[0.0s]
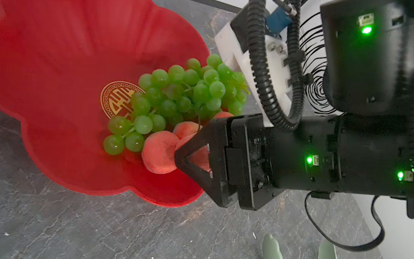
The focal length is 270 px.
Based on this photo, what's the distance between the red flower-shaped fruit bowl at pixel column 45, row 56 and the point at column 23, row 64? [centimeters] approx. 3.1cm
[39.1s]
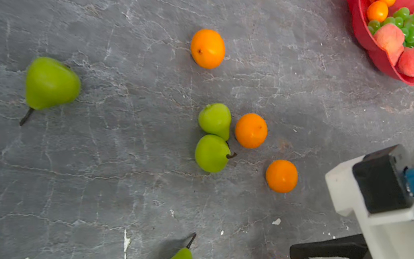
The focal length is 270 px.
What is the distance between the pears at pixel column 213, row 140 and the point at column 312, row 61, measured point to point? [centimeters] approx. 20.2cm
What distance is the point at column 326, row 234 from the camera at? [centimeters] approx. 29.3cm
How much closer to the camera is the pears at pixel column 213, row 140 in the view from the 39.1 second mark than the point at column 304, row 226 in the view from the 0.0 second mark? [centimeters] 18.0cm
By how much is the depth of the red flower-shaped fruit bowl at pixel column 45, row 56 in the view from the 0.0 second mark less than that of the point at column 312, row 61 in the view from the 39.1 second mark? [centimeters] 5.2cm
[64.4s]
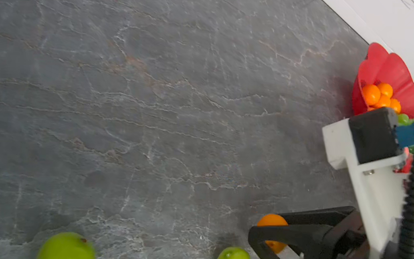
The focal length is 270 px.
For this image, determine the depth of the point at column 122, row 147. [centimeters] approx. 23.5cm
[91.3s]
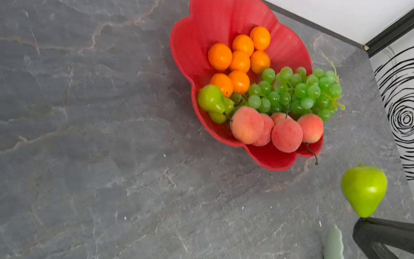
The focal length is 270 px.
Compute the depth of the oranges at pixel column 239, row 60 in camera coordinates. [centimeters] approx. 39.0cm
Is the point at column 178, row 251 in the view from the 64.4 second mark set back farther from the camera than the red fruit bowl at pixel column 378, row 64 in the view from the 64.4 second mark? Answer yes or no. no
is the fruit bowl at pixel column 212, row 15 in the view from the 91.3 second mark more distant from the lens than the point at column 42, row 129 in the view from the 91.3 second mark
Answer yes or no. yes
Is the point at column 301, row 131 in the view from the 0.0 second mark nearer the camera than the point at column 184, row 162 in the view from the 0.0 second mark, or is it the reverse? the point at column 301, row 131 in the view from the 0.0 second mark
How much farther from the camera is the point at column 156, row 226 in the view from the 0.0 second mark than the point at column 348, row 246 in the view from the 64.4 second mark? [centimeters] 13.1cm
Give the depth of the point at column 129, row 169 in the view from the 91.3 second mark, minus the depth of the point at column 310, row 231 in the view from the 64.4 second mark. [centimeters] 12.8cm
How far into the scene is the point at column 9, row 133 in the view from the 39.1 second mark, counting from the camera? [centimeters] approx. 21.5cm
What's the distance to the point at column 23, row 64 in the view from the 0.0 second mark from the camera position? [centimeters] approx. 27.3cm
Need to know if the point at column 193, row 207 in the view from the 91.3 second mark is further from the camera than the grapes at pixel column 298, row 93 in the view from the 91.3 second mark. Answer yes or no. no
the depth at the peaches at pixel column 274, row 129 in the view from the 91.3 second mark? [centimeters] approx. 34.6cm
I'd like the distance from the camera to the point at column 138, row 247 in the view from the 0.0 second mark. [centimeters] approx. 27.5cm
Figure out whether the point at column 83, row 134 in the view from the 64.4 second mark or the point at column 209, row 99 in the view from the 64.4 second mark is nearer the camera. the point at column 83, row 134 in the view from the 64.4 second mark
